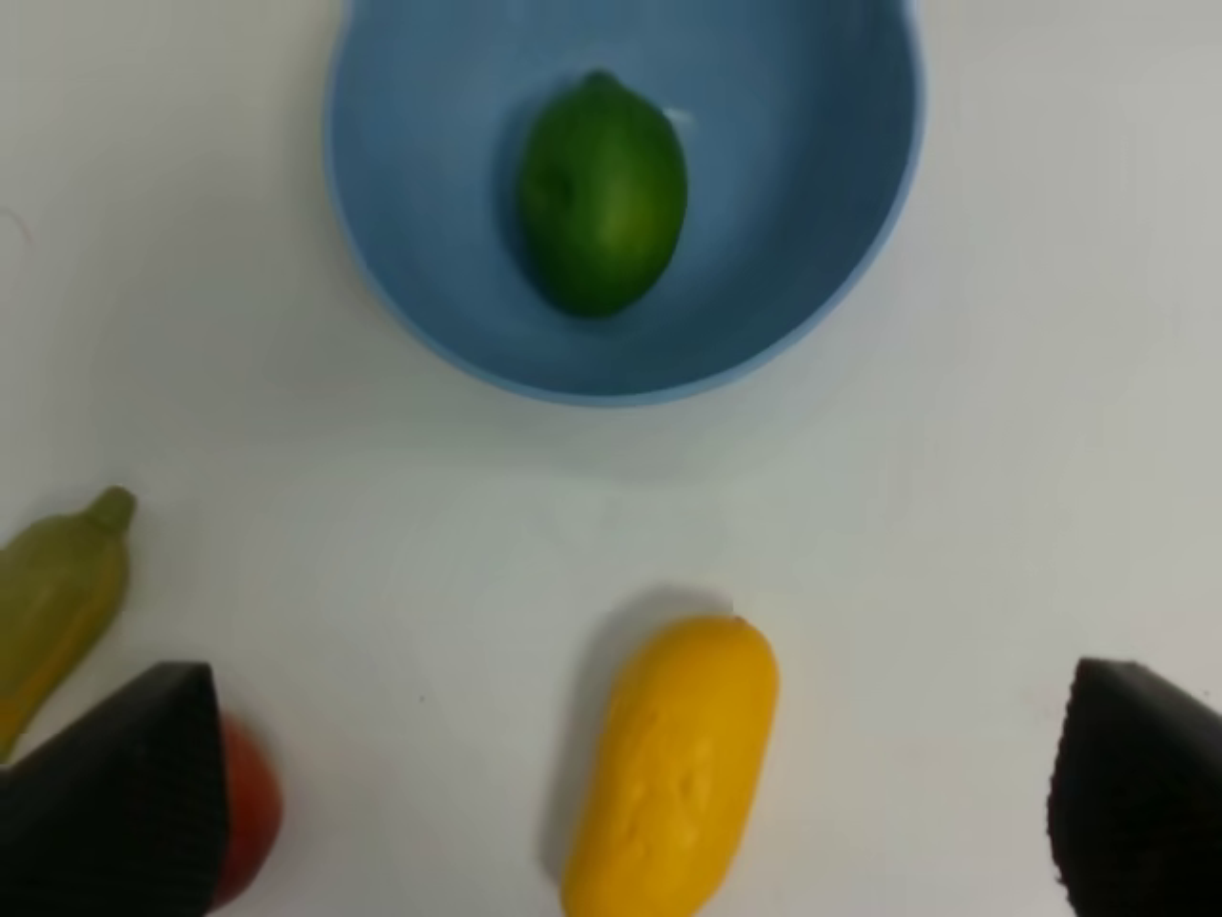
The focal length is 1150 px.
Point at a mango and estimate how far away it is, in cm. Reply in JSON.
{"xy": [674, 765], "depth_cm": 37.1}
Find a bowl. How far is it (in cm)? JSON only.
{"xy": [841, 249], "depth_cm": 35.9}
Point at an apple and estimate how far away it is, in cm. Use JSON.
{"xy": [249, 812], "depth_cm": 39.6}
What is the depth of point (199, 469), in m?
0.452
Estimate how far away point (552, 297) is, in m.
0.410
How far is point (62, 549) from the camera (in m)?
0.395
